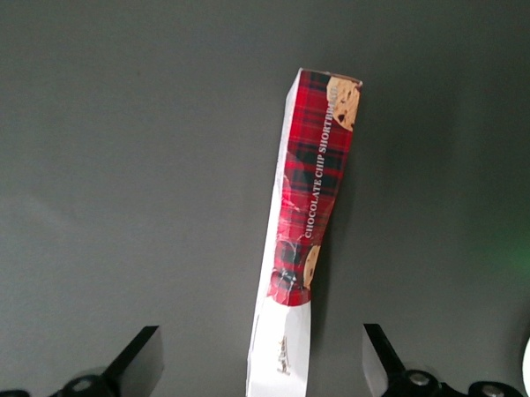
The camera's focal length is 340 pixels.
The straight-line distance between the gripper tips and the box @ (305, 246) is 6.9cm.
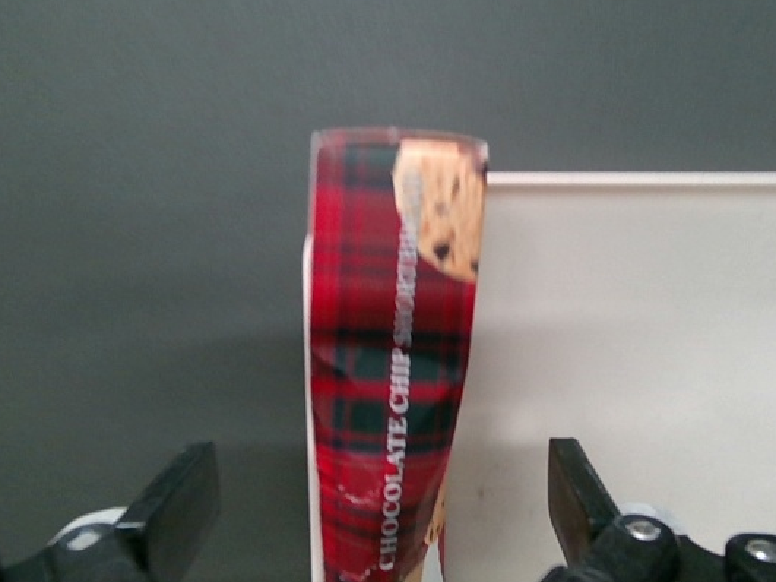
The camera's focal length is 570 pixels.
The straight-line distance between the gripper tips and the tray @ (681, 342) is 11.1cm.
